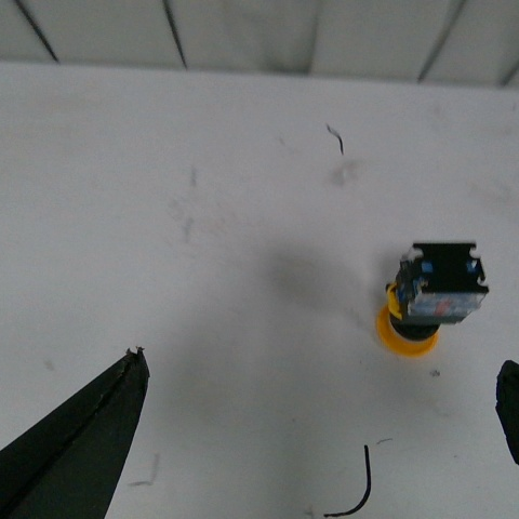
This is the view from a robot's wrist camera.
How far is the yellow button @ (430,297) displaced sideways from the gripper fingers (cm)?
Right 7.1 cm
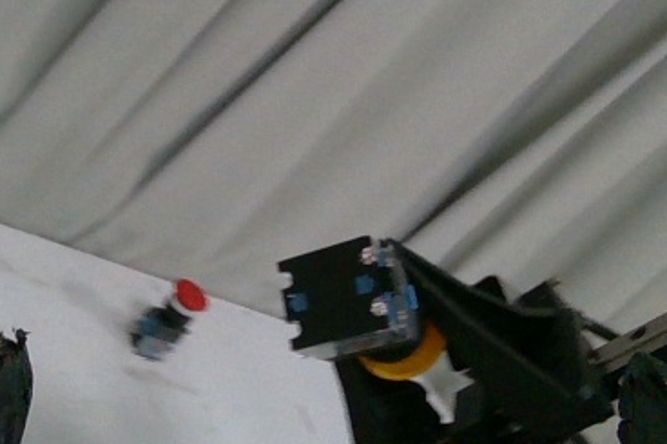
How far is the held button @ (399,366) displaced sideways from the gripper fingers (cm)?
Right 4.9 cm
